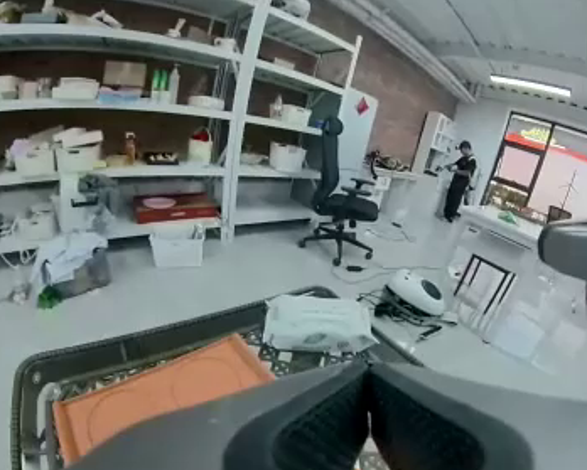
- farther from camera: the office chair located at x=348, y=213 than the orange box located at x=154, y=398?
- yes
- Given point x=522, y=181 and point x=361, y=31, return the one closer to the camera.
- point x=361, y=31
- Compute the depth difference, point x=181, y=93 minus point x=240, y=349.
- 5.7 feet
